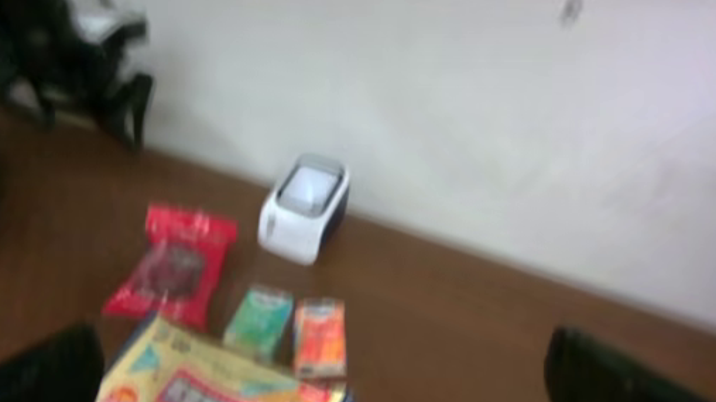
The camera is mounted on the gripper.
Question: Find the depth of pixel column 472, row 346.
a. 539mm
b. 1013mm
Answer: a. 539mm

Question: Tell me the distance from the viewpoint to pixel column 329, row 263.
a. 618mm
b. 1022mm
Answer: a. 618mm

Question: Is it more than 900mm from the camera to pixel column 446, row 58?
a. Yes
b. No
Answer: b. No

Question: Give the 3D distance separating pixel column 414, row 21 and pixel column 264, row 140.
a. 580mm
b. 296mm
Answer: b. 296mm

